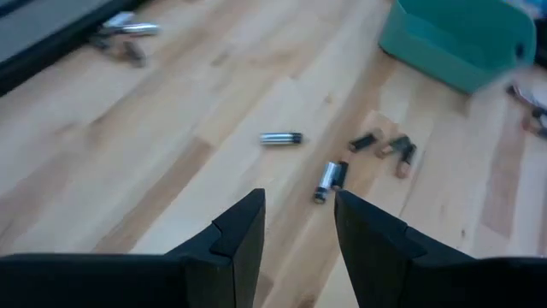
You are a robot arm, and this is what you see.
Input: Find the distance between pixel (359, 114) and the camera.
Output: The camera is separated from pixel (359, 114) by 15.0 inches.
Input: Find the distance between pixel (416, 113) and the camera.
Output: The camera is separated from pixel (416, 113) by 15.8 inches.
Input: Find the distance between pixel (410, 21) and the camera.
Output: The camera is separated from pixel (410, 21) by 19.4 inches.
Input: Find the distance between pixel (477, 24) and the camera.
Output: The camera is separated from pixel (477, 24) by 18.3 inches.
